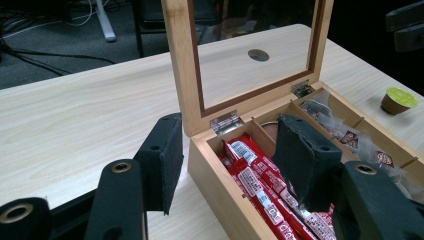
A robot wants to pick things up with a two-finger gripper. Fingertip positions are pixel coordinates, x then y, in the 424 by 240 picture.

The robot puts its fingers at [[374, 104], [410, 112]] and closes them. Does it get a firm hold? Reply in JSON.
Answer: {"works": true}

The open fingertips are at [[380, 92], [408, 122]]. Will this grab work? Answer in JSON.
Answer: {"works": true}

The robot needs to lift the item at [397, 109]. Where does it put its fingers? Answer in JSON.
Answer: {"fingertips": [[373, 95], [410, 119]]}

